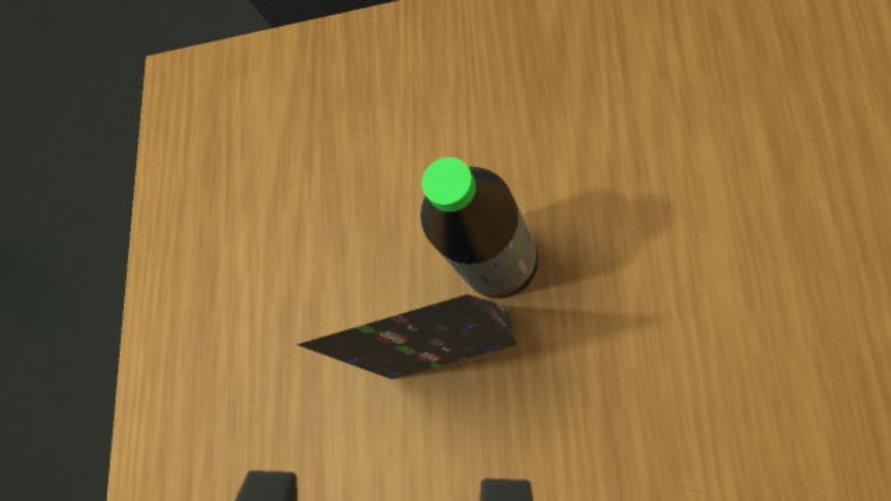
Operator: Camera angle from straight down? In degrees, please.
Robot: 23°
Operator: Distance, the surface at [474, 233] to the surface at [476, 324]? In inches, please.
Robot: 2.5 in
